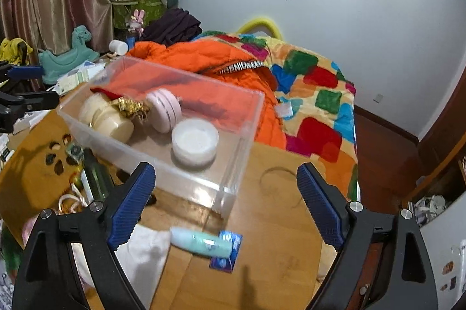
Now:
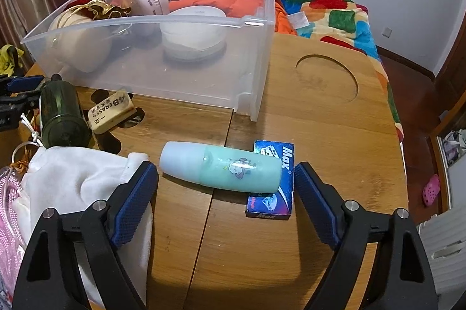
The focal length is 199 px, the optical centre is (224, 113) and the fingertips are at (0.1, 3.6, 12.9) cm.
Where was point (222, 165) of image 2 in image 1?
[201, 243]
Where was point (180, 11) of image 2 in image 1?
[187, 123]
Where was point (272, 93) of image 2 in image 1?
[239, 197]
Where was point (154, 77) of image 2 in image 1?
[164, 173]
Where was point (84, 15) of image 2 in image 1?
[113, 109]
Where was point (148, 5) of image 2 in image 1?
[165, 114]
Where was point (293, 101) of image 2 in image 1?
[251, 205]
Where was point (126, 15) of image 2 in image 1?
[146, 116]
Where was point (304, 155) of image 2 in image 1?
[249, 241]
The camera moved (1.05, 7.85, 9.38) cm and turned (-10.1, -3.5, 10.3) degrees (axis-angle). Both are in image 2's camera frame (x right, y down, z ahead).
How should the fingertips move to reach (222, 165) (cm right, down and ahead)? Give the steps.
Same point in image 1: (201, 243)
Lens distortion: too large to triangulate
Depth ≈ 10.6 cm
Right of the camera = (x − centre x) × depth ÷ focal length = (222 − 224) × 10.6 ÷ 199 = -0.1 cm
Down from the camera = (y − centre y) × depth ÷ focal length = (165 − 113) × 10.6 ÷ 199 = 2.8 cm
Offset = (right, down, depth) − fingertips = (-0.1, 2.8, 10.6) − (0.1, 3.6, 12.9) = (-0.2, -0.8, -2.3) cm
Is that point where the fingertips would close? maybe
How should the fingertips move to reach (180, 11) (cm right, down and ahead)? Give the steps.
Same point in image 1: (187, 123)
Lens distortion: too large to triangulate
Depth ≈ 18.6 cm
Right of the camera ≈ -4.6 cm
Down from the camera ≈ -10.8 cm
Offset = (right, down, depth) − fingertips = (-4.6, -10.8, 18.6) − (0.1, 3.6, 12.9) = (-4.7, -14.4, 5.7) cm
Is that point where the fingertips would close? no
